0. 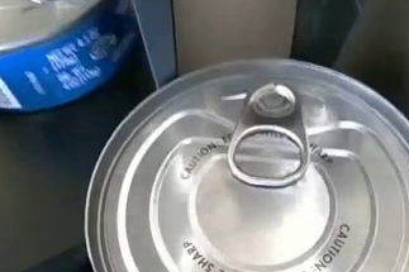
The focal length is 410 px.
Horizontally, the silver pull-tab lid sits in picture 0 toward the right.
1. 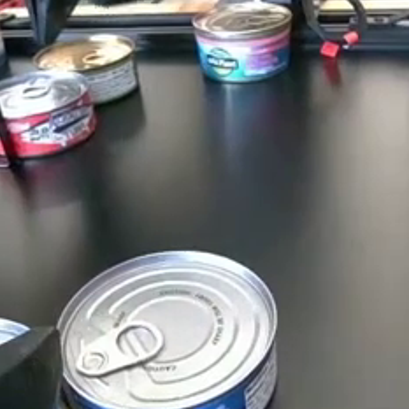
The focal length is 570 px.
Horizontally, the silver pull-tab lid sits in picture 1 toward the left.
